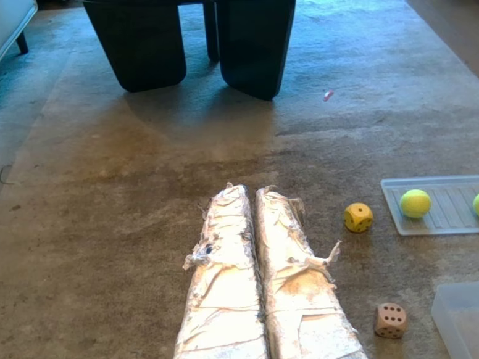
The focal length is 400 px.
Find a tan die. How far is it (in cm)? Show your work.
Pixel: (390, 321)
Opposite edges: (390, 303), (390, 338)
Size in the image = 338 - 303 = 35 px
Real size ≈ 6.7 cm
Distance = focal length · real size / size in the image = 400 · 6.7 / 35 = 76.6 cm
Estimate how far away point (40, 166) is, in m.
1.18
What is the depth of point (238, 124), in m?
1.25
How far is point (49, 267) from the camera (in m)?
0.93
